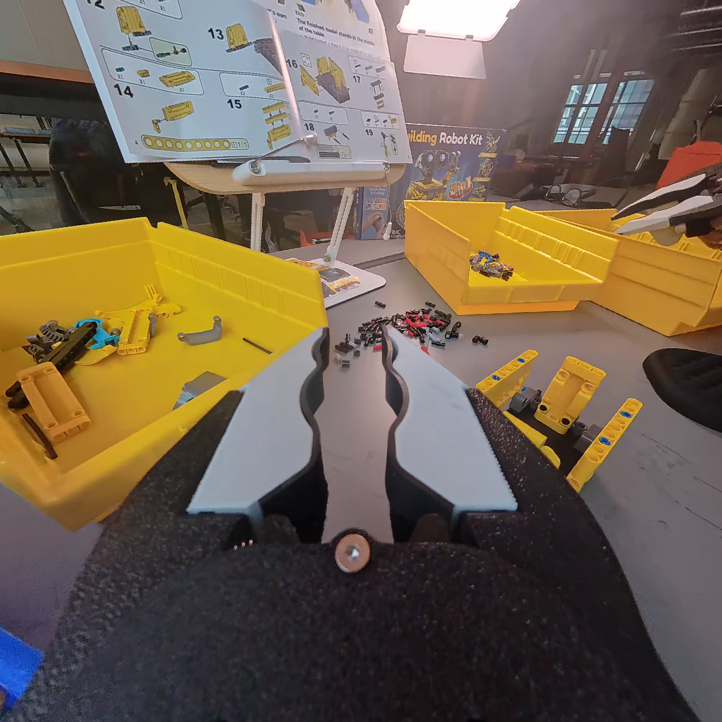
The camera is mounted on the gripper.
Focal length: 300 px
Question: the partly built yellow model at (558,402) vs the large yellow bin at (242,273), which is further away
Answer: the large yellow bin

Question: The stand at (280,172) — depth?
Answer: 31.5 centimeters

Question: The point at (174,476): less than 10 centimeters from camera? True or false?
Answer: true

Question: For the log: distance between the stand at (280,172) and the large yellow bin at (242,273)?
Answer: 11.4 centimeters

